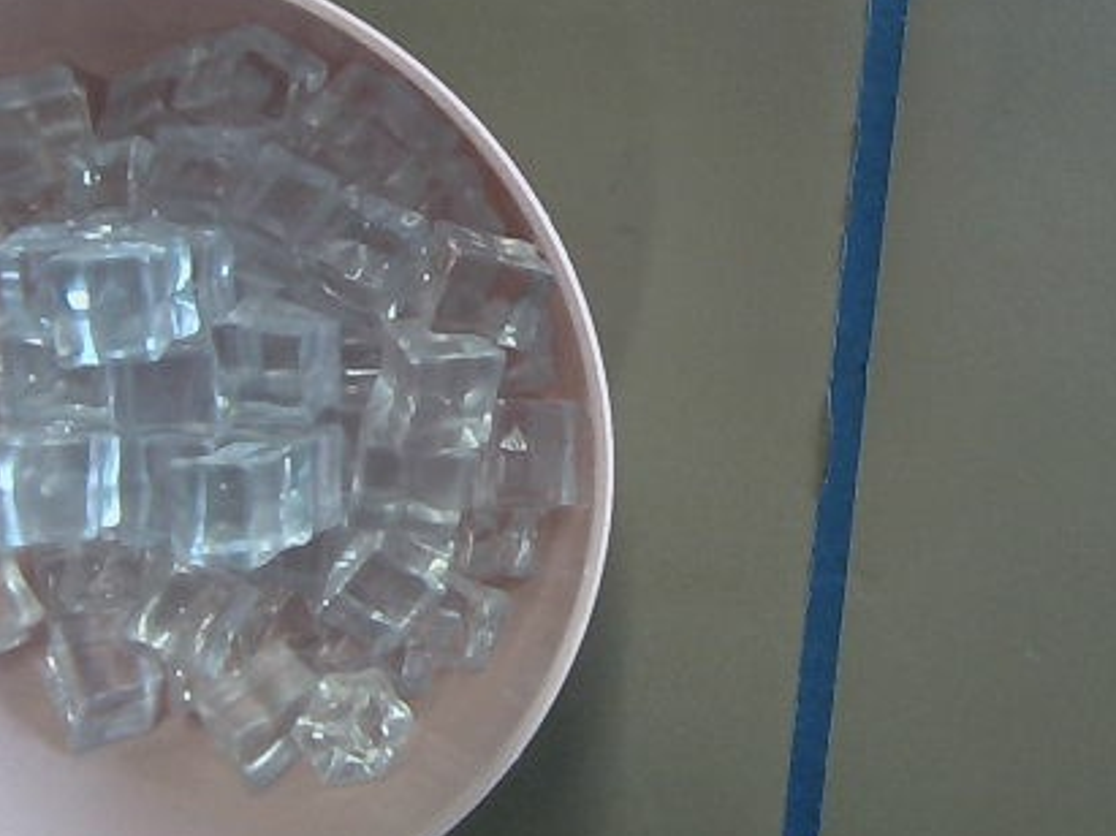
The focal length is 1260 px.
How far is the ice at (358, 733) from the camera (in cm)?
29.6
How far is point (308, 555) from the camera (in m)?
0.290
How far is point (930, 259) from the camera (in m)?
0.331
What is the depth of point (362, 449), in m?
0.284
